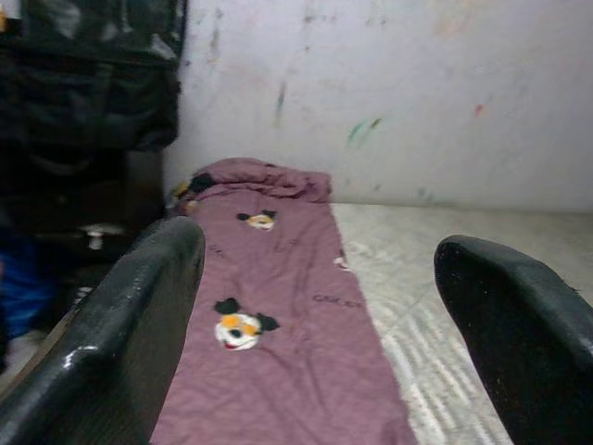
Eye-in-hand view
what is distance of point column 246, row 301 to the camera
Maybe 77.8 centimeters.
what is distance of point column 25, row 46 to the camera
Maybe 82.0 centimeters.
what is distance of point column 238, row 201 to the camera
Maybe 123.3 centimeters.
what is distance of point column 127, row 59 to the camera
Maybe 85.5 centimeters.
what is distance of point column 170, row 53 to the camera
Maybe 116.8 centimeters.
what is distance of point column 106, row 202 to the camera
Maybe 98.0 centimeters.
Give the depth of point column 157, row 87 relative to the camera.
About 90.3 centimeters.
